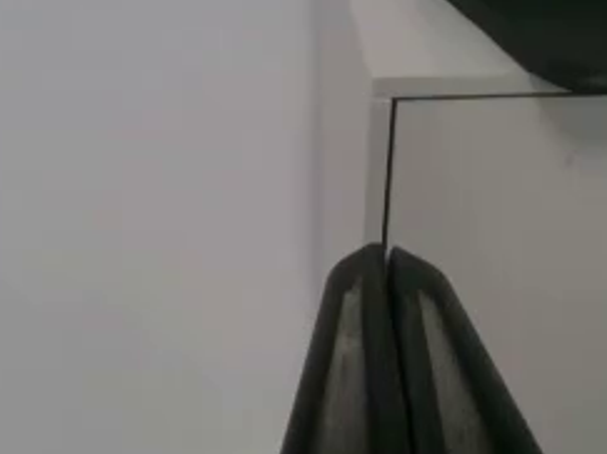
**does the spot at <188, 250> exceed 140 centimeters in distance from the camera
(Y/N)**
N

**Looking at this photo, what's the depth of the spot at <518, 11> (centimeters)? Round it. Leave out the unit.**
32

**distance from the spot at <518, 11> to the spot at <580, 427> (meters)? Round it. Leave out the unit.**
0.23

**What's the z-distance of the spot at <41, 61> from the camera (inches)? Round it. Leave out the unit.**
22

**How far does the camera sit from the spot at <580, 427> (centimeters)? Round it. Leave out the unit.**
43

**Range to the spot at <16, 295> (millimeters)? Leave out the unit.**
668

